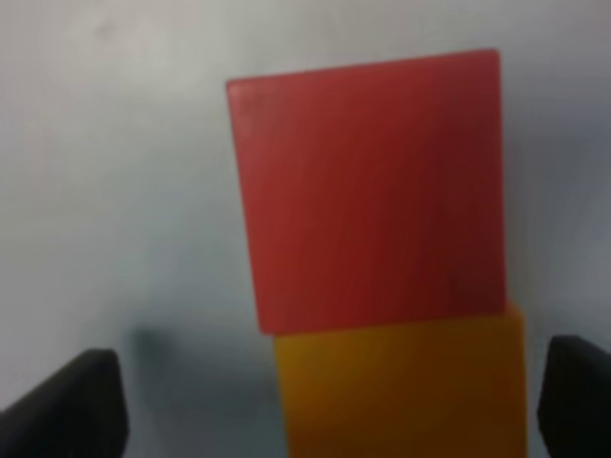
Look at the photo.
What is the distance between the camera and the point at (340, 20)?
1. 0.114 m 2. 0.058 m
1
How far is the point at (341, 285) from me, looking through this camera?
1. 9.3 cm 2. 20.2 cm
1
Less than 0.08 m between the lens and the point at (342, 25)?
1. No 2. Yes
1
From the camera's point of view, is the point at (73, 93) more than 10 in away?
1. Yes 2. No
2
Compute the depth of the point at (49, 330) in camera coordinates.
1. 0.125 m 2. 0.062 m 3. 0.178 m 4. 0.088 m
1
